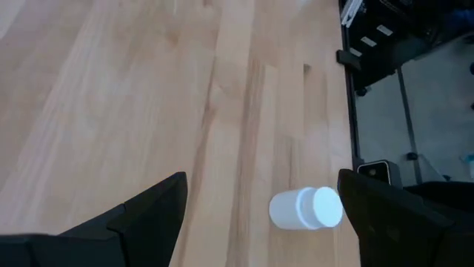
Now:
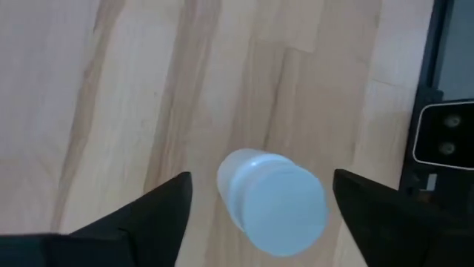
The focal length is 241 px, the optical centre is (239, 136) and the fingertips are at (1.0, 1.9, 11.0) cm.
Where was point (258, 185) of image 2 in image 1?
[316, 195]
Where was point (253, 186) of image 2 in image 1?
[314, 196]
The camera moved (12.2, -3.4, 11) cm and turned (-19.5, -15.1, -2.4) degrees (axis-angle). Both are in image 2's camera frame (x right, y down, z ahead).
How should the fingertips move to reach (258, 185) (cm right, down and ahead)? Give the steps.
Same point in image 1: (316, 195)
Lens distortion: small
With the camera's turn undone = (316, 195) rotated by (19.5, 15.1, 2.4) degrees = (390, 118)
Parallax in x = 390 - 258 = 132 px
Pixels from centre = 390 - 239 = 151 px
Depth = (focal length × move right - pixels from centre × move ahead) / parallax = (241 × 12.2 - 151 × 11) / 132 = (2940.2 - 1661) / 132 = 1279.2 / 132 = 9.7 cm
Right of the camera = (x - centre x) × depth / focal length = (258 - 239) × 9.7 / 241 = 0.8 cm
Down from the camera = (y - centre y) × depth / focal length = (185 - 136) × 9.7 / 241 = 2.0 cm
Offset = (right, down, depth) - fingertips = (0.8, 2.0, 9.7) - (1.0, 1.9, 11.0) = (-0.2, 0.1, -1.3) cm
Between the fingers? yes
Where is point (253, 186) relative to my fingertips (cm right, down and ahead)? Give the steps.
Same point in image 1: (314, 196)
Lens distortion: small
With the camera's turn undone = (314, 196) rotated by (19.5, 15.1, 2.4) degrees = (387, 119)
Parallax in x = 387 - 253 = 134 px
Pixels from centre = 387 - 239 = 148 px
Depth = (focal length × move right - pixels from centre × move ahead) / parallax = (241 × 12.2 - 148 × 11) / 134 = (2940.2 - 1628) / 134 = 1312.2 / 134 = 9.8 cm
Right of the camera = (x - centre x) × depth / focal length = (253 - 239) × 9.8 / 241 = 0.6 cm
Down from the camera = (y - centre y) × depth / focal length = (186 - 136) × 9.8 / 241 = 2.0 cm
Offset = (right, down, depth) - fingertips = (0.6, 2.0, 9.8) - (1.0, 1.9, 11.0) = (-0.4, 0.1, -1.2) cm
Between the fingers? yes
